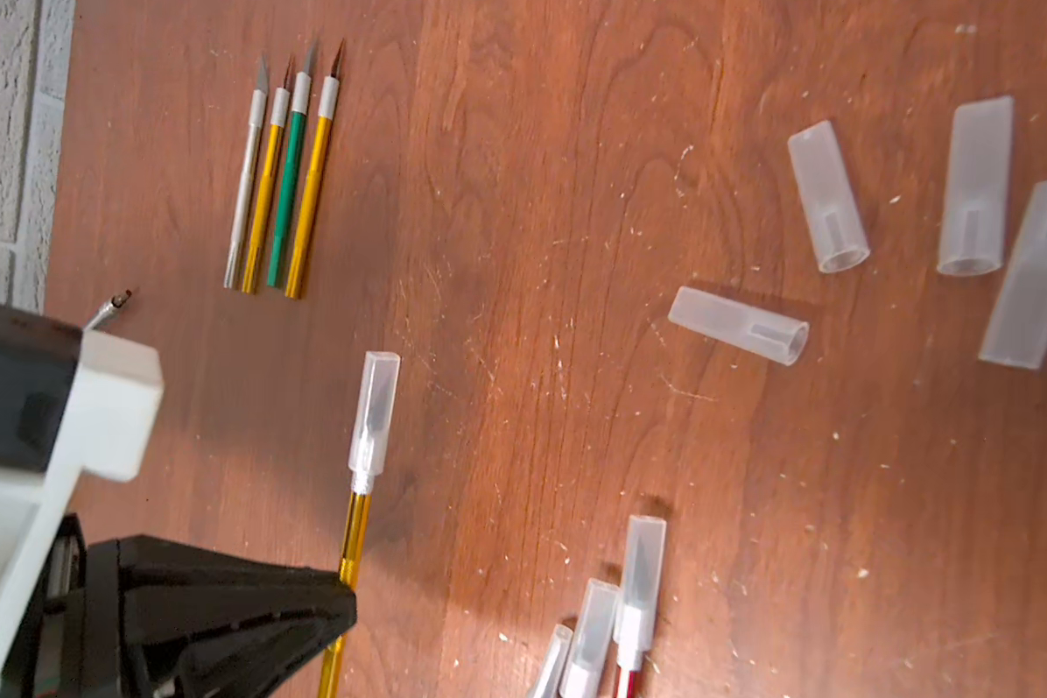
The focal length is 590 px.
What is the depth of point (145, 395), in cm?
15.3
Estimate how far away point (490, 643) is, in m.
0.24
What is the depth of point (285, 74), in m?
0.34
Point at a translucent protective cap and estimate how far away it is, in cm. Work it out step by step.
Position in the image: (771, 334)
Edge pixels: (673, 303), (803, 346)
Apparent size = √((803 − 673)² + (346 − 303)²) = 137 px
True size ≈ 4.0 cm
Distance = focal length × true size / apparent size = 590 × 4.0 / 137 = 17.2 cm
